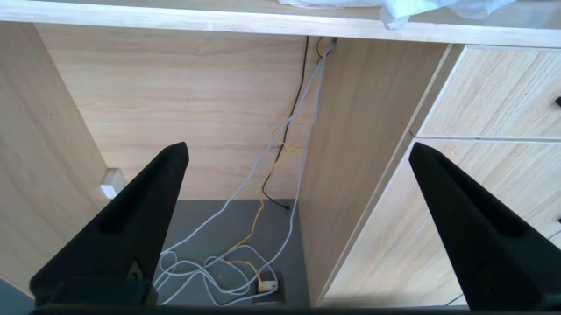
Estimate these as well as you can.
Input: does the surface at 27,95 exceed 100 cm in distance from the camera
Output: No
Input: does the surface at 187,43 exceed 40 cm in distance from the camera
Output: Yes
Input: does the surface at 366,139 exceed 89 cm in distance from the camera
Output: No
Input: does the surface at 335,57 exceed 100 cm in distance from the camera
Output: No
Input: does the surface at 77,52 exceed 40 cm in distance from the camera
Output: Yes
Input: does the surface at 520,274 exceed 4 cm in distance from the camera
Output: Yes
